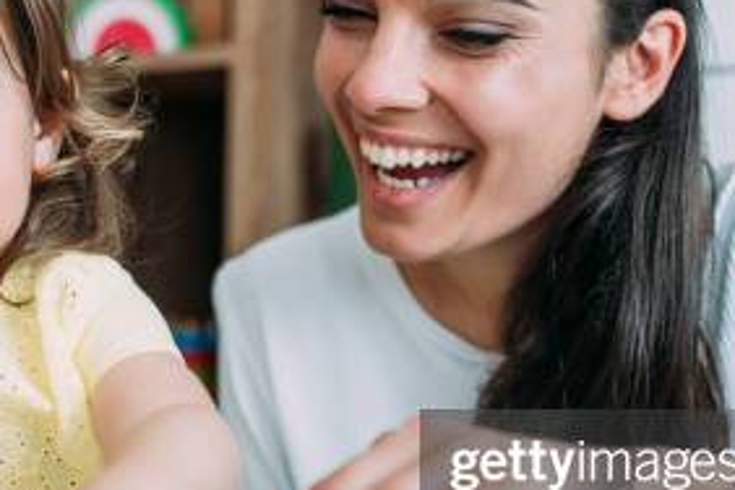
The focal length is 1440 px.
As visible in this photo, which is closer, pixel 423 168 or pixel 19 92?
pixel 19 92

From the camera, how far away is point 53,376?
2.74 feet

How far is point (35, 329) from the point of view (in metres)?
0.86

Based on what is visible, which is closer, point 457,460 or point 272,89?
point 457,460

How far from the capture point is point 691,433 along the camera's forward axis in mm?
1088

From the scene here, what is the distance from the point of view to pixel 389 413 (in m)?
1.23

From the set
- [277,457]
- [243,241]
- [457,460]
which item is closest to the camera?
[457,460]

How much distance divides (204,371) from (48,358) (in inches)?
39.5

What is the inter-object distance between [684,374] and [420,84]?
0.31 m

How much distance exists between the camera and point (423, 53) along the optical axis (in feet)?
3.38

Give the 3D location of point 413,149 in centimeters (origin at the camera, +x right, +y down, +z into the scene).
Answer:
(3, -7, 107)

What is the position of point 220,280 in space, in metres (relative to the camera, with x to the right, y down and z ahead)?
(-0.14, 0.03, 1.34)

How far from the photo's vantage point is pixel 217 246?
2.24m

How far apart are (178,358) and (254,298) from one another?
48cm

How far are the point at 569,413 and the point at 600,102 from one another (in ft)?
0.78

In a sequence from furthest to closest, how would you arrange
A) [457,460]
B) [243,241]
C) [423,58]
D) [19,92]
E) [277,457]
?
[243,241], [277,457], [423,58], [19,92], [457,460]

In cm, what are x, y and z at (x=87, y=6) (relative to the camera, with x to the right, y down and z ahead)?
(-38, -33, 198)

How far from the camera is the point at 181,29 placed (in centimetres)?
199

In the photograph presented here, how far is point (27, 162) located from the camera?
856mm

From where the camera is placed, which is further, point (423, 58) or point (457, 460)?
point (423, 58)

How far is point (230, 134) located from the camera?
1.90 m

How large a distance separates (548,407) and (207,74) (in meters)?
0.98

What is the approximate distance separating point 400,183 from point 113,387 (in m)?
0.35
